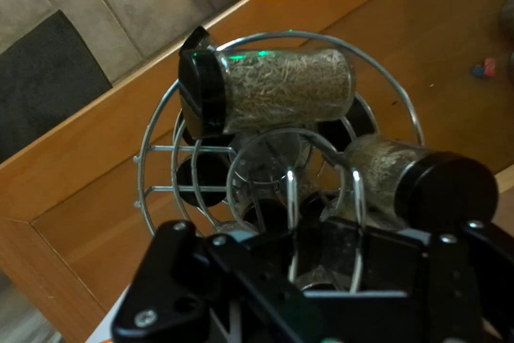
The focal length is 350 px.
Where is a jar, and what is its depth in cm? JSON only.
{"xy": [250, 89], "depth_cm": 17.7}
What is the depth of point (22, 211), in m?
0.49
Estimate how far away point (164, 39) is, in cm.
125.5
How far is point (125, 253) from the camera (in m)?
0.51
